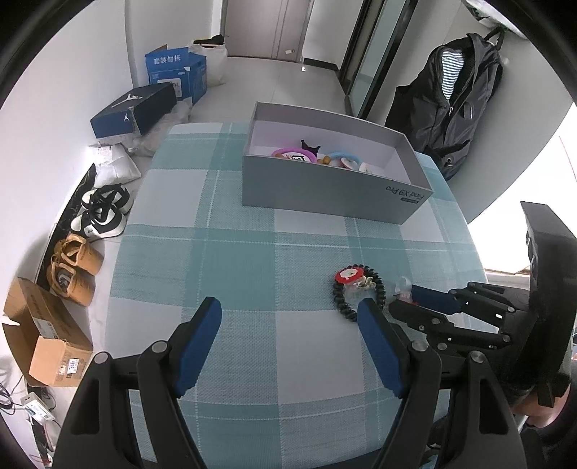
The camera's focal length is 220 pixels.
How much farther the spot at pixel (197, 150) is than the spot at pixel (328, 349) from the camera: 7 centimetres.
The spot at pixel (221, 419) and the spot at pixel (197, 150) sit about 27 centimetres from each other.
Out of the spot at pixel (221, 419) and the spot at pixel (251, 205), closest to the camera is the spot at pixel (221, 419).
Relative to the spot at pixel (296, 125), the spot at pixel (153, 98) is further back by 40 centimetres.
